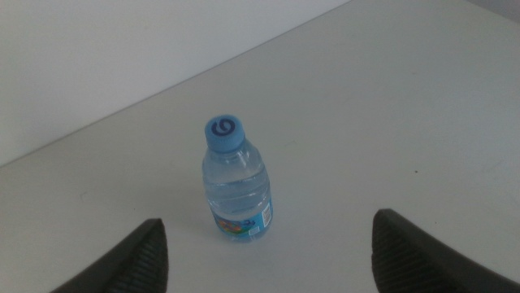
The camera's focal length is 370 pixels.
State the lateral offset of the bottle seen at (236, 183) with respect to the gripper tips.
2.5 cm to the left to line up with the bottle seen at (236, 183).
30 cm forward along the gripper axis — would that still leave it short of the bottle seen at (236, 183)? True or false?
False
